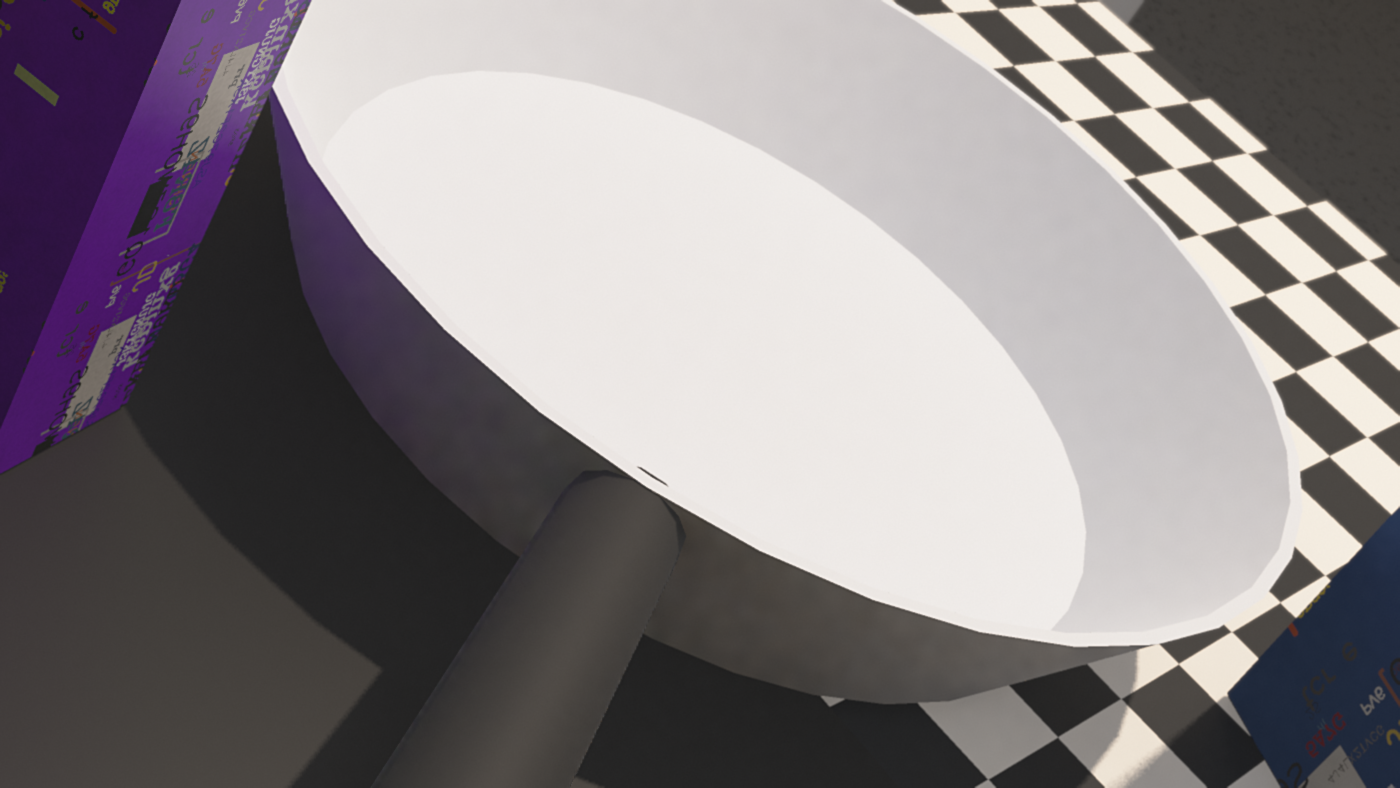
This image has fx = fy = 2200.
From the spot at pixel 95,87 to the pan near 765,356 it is 20 cm.
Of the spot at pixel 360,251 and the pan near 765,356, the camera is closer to the spot at pixel 360,251.
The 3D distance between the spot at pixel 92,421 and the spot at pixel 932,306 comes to 23 cm.
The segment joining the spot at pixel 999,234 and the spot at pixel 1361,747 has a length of 16 cm.
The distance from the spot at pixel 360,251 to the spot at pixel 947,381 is 18 cm.
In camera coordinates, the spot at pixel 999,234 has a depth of 54 cm.
